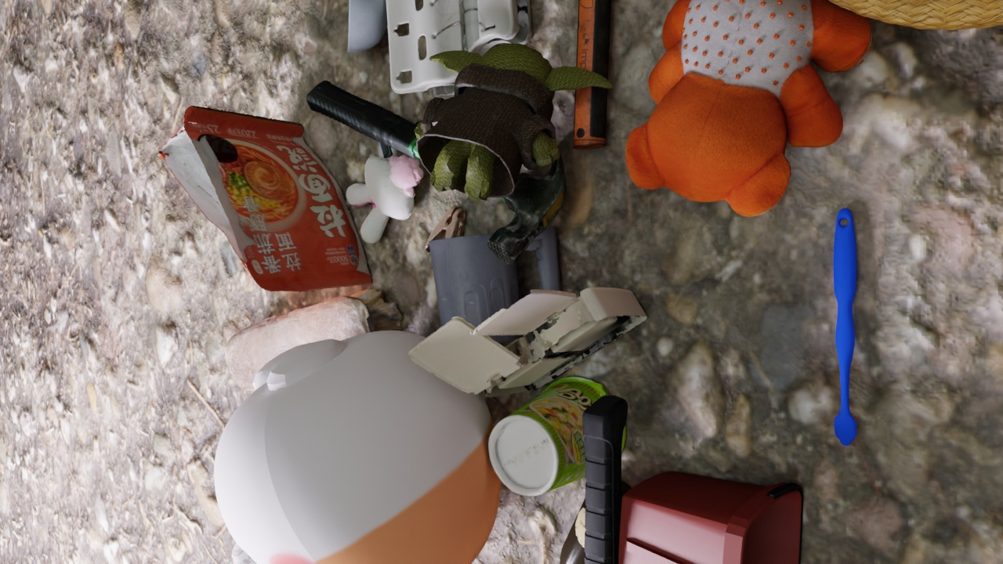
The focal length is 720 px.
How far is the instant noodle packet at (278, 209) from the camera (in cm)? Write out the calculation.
Edge pixels: (203, 107), (342, 287)
Physical size across the view: about 25.2 cm
Size in pixels = sqrt((342 - 203)^2 + (287 - 107)^2) = 227 px
Depth = focal length * physical size / size in pixels = 720 * 25.2 / 227 = 79.9 cm
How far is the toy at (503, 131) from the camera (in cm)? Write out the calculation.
Edge pixels: (431, 183), (609, 82)
Physical size across the view: about 17.8 cm
Size in pixels = sqrt((609 - 431)^2 + (183 - 82)^2) = 205 px
Depth = focal length * physical size / size in pixels = 720 * 17.8 / 205 = 62.5 cm
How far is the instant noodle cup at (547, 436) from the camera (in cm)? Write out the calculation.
Edge pixels: (502, 484), (604, 386)
Physical size across the view: about 12.8 cm
Size in pixels = sqrt((604 - 502)^2 + (484 - 386)^2) = 141 px
Depth = focal length * physical size / size in pixels = 720 * 12.8 / 141 = 65.4 cm
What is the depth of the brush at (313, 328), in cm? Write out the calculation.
Edge pixels: (229, 371), (395, 303)
Physical size across the view: about 21.5 cm
Size in pixels = sqrt((395 - 229)^2 + (371 - 303)^2) = 179 px
Depth = focal length * physical size / size in pixels = 720 * 21.5 / 179 = 86.5 cm
